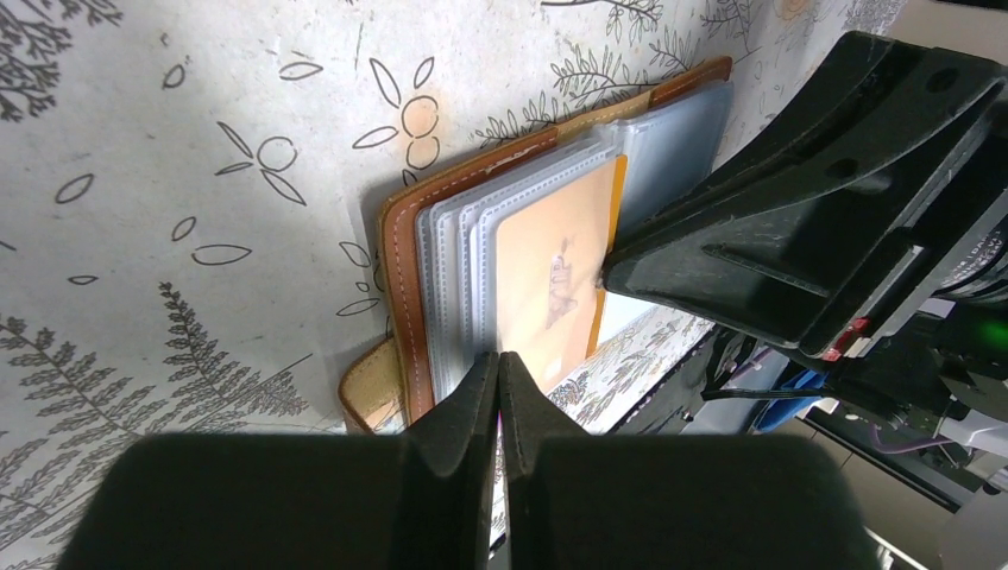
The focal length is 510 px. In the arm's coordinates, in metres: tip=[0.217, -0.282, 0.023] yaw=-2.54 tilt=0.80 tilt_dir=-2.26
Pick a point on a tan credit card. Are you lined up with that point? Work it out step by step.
Tan credit card: pixel (554, 238)
Where the gripper would land, going straight down: (466, 330)
Offset right in the picture ≈ 0.024 m
Offset up in the picture ≈ 0.030 m
Picture right, in the arm's axes = (cos(yaw), sin(yaw)) = (cos(-2.54), sin(-2.54)) = (-0.824, -0.566)
Picture up, in the arm's axes = (-sin(yaw), cos(yaw)) = (0.566, -0.824)
Move = offset right · picture right + offset up · picture up = 0.024 · (-0.824, -0.566) + 0.030 · (0.566, -0.824) = (-0.003, -0.038) m
New position = tip + move = (0.217, -0.282) + (-0.003, -0.038) = (0.214, -0.320) m
Distance to move = √((-0.003)² + (-0.038)²) = 0.038 m
Lined up (within 0.02 m)? 0.038 ≥ 0.02, so no
